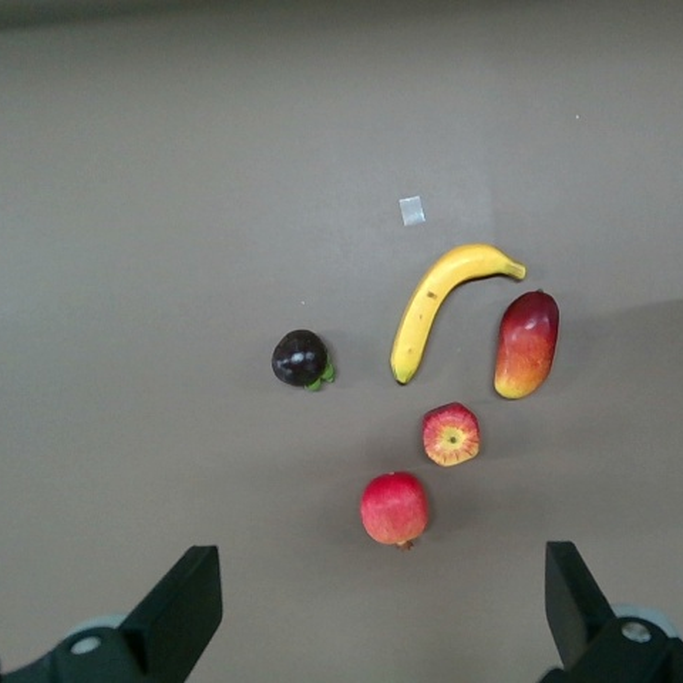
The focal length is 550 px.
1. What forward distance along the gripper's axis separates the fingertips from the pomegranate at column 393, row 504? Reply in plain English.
Along where the gripper points, the separation between its tips and the pomegranate at column 393, row 504 is 0.421 m.
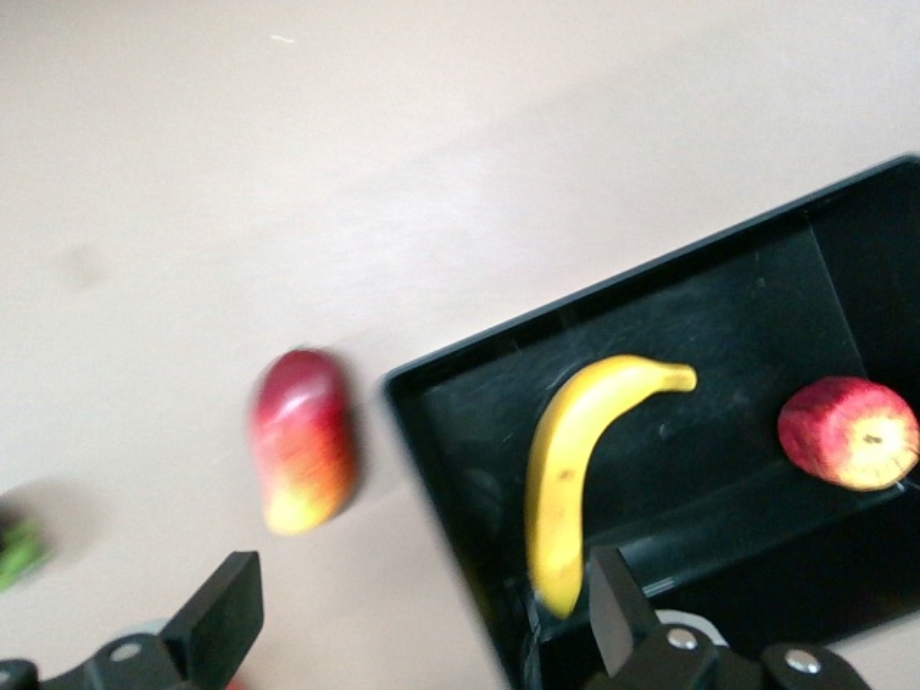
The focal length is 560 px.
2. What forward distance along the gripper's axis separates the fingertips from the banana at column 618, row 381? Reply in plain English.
Along where the gripper points, the separation between its tips and the banana at column 618, row 381 is 0.178 m.
